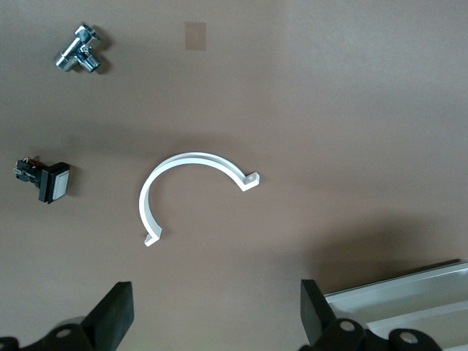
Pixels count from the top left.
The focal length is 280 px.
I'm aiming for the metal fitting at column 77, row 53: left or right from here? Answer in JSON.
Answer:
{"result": "left"}
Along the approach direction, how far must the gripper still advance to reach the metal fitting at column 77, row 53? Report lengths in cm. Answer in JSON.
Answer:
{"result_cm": 16.5}
